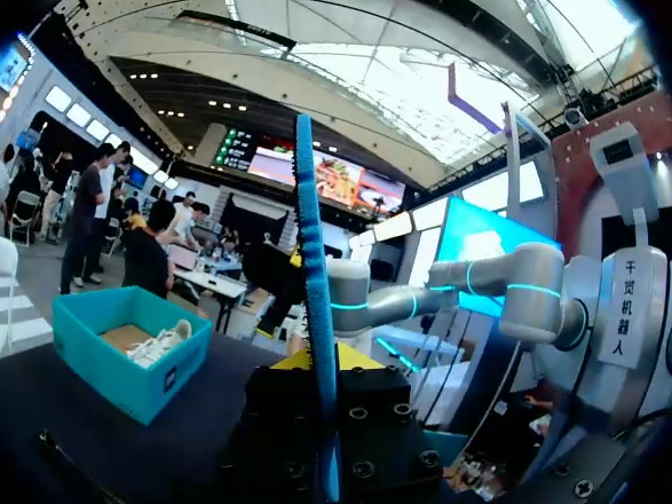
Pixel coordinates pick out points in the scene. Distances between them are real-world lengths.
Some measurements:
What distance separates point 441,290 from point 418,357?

Around 3508 millimeters.

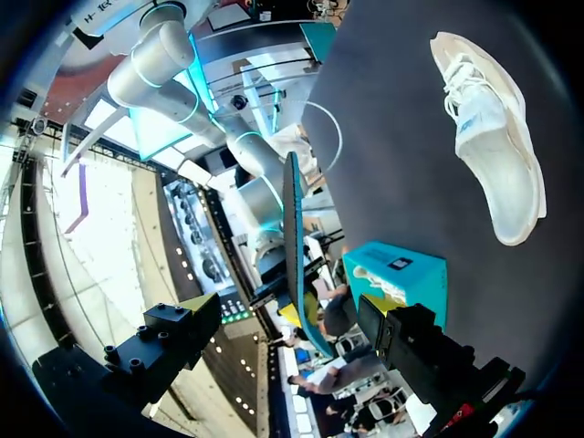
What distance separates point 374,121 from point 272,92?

Around 3688 millimeters.

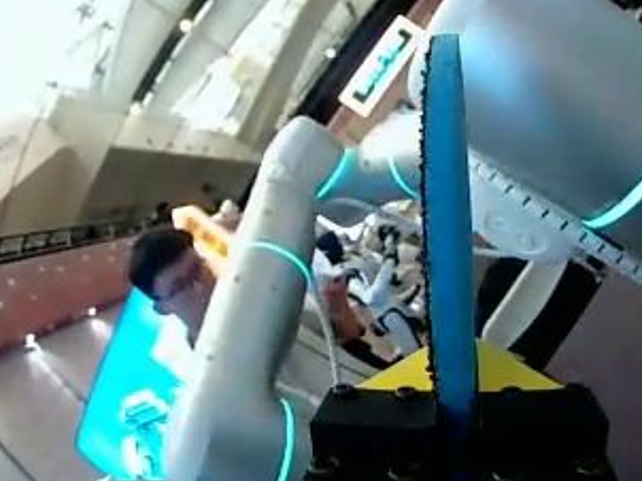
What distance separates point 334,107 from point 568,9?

Around 7435 millimeters.

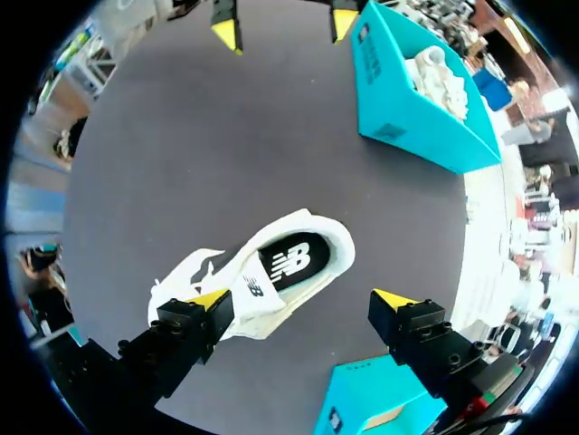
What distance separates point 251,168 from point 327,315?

Around 248 millimeters.

